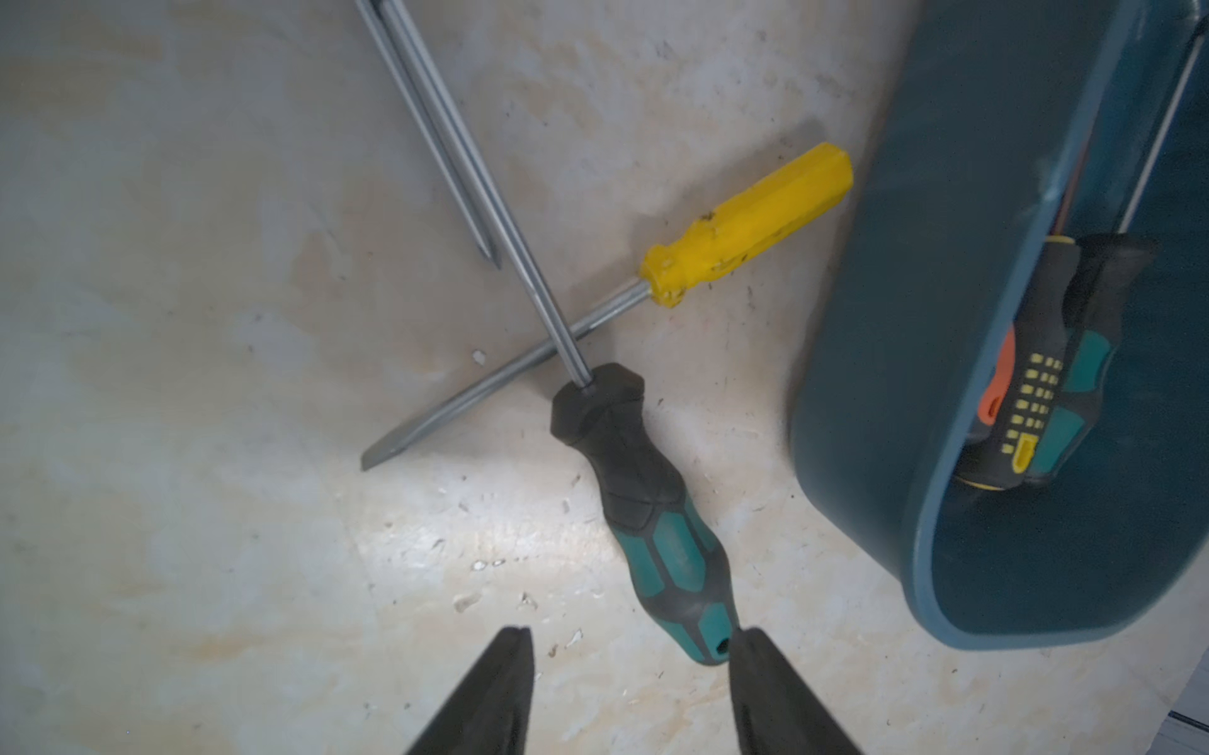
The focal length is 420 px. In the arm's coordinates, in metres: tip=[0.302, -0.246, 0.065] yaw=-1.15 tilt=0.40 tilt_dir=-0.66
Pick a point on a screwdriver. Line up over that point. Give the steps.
Screwdriver: at (1118, 255)
Where the gripper would land: (563, 516)
Gap right in the picture ≈ 0.213 m
Gap up in the picture ≈ 0.078 m
Picture right, in the arm's axes = (cos(yaw), sin(yaw)) = (cos(-1.15), sin(-1.15)) = (0.408, -0.913)
Picture up, in the arm's axes = (-sin(yaw), cos(yaw)) = (0.913, 0.408)
Move = gap right × picture right + gap up × picture up = 0.213 × (0.408, -0.913) + 0.078 × (0.913, 0.408) = (0.158, -0.163) m
Goal = tip + move = (0.302, -0.246) + (0.158, -0.163) = (0.460, -0.409) m
Length of the move = √(0.158² + (-0.163)²) = 0.227 m
Lined up to begin with (within 0.02 m)? 0.227 ≥ 0.02, so no
